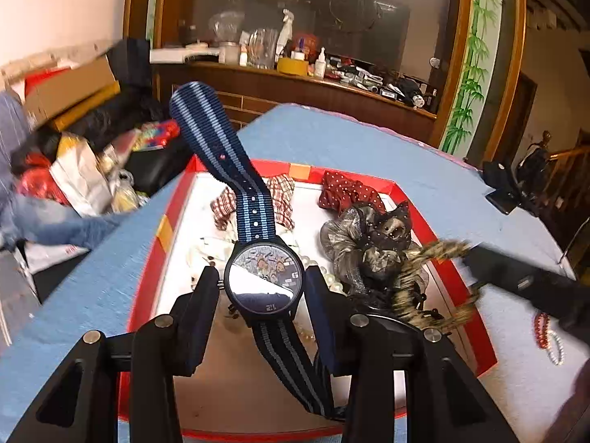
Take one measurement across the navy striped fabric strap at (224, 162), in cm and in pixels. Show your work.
True size ≈ 2.3 cm
Endpoints: (209, 171), (245, 152)
Size in the image = √((245 − 209)² + (171 − 152)²) = 41 px
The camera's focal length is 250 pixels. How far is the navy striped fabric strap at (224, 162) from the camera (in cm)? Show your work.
Depth = focal length × true size ÷ size in the image = 250 × 2.3 ÷ 41 = 14.0 cm
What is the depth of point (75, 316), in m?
0.134
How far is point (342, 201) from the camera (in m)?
0.241
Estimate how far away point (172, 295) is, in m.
0.165
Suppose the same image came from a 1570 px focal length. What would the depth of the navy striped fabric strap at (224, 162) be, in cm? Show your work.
Depth = focal length × true size ÷ size in the image = 1570 × 2.3 ÷ 41 = 88.1 cm
